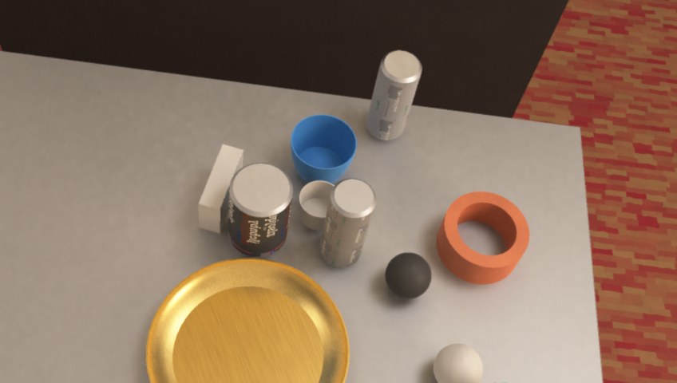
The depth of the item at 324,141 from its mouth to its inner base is 2 inches.
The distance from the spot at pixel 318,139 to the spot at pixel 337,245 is 7 inches.
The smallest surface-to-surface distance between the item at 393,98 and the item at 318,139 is 2 inches.
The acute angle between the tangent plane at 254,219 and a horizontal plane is 89 deg.
